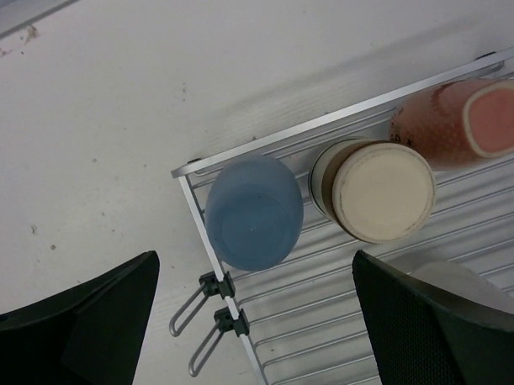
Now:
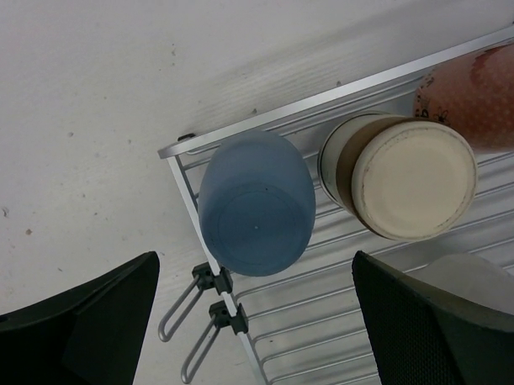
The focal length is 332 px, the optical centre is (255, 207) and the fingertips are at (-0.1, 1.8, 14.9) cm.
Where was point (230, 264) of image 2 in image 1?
[230, 261]
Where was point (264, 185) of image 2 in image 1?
[257, 194]
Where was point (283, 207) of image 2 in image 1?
[273, 210]
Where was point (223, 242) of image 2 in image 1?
[225, 242]
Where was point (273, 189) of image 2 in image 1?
[265, 196]
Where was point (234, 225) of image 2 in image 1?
[233, 227]
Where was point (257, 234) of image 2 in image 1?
[252, 234]
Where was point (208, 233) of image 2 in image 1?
[212, 234]
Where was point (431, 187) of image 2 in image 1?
[397, 196]
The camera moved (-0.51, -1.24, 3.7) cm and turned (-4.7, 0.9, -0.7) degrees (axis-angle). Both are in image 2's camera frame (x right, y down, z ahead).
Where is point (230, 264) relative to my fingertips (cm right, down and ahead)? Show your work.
Same point in image 1: (230, 261)
Lens distortion: small
With the camera's turn undone = (230, 261) rotated by (4.7, -0.9, 0.7) degrees = (225, 233)
Disparity in y = 233 − 264 = -31 px
Pixels from centre = 233 − 207 = 26 px
Depth = (focal length × move down − pixels from centre × move ahead) / disparity = (332 × (-1.24) − 26 × 3.7) / (-31) = (-411.68 − 96.2) / (-31) = -507.88 / (-31) = 16.4 cm
Right of the camera = (x − centre x) × depth / focal length = (230 − 255) × 16.4 / 332 = -1.2 cm
Down from the camera = (y − centre y) × depth / focal length = (264 − 207) × 16.4 / 332 = 2.8 cm
Offset = (right, down, depth) − fingertips = (-1.2, 2.8, 16.4) − (-0.1, 1.8, 14.9) = (-1.1, 1.0, 1.5) cm
If I closed now, would that point be between the fingertips? maybe
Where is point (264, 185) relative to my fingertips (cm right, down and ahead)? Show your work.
Same point in image 1: (257, 194)
Lens distortion: small
With the camera's turn undone = (257, 194) rotated by (4.7, -0.9, 0.7) degrees = (252, 167)
Disparity in y = 167 − 185 = -18 px
Pixels from centre = 167 − 207 = -40 px
Depth = (focal length × move down − pixels from centre × move ahead) / disparity = (332 × (-1.24) − (-40) × 3.7) / (-18) = (-411.68 − (-148)) / (-18) = -263.68 / (-18) = 14.6 cm
Right of the camera = (x − centre x) × depth / focal length = (264 − 255) × 14.6 / 332 = 0.4 cm
Down from the camera = (y − centre y) × depth / focal length = (185 − 207) × 14.6 / 332 = -1.0 cm
Offset = (right, down, depth) − fingertips = (0.4, -1.0, 14.6) − (-0.1, 1.8, 14.9) = (0.5, -2.8, -0.3) cm
If I closed now, would that point be between the fingertips? no
